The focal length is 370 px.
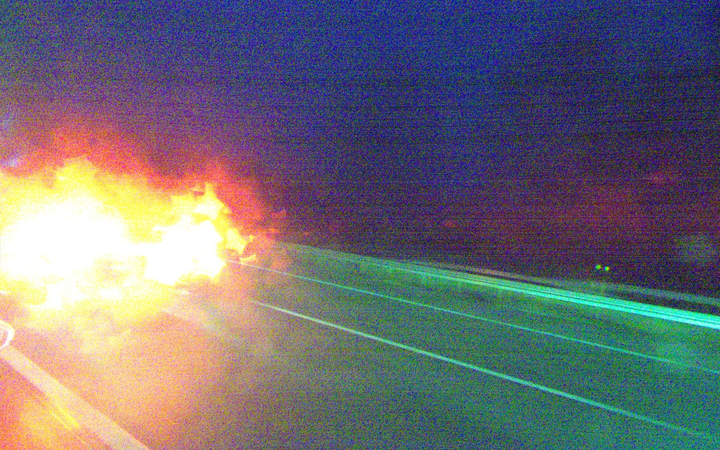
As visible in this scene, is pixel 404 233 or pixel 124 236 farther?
pixel 404 233

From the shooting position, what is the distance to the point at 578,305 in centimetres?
1098

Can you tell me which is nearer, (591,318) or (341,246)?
(591,318)

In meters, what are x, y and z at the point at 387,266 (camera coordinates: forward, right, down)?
(13.81, 0.95, 1.13)

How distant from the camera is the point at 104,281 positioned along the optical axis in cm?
319

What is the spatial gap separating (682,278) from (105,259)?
24.7 meters

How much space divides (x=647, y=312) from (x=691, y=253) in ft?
61.5

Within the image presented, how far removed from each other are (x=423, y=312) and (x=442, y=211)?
2034 cm

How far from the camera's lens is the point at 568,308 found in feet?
36.7

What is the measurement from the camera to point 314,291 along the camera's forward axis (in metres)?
9.19

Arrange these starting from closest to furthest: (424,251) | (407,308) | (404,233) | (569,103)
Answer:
(569,103) → (407,308) → (424,251) → (404,233)

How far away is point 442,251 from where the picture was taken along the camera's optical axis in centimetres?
1984

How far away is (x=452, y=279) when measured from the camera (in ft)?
40.8

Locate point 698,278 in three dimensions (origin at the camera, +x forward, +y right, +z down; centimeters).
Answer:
(1925, 1750, 219)

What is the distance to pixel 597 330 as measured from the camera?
1024 centimetres

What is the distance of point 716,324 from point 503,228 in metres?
14.9

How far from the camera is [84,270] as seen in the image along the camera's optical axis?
10.7ft

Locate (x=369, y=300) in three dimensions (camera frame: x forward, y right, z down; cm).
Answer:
(893, 20, 153)

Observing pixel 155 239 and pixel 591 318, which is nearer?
pixel 155 239

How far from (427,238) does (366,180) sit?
844 inches

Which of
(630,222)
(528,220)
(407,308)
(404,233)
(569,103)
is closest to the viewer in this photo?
(569,103)

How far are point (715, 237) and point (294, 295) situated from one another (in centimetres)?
2512

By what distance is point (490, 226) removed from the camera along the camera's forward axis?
24632 millimetres
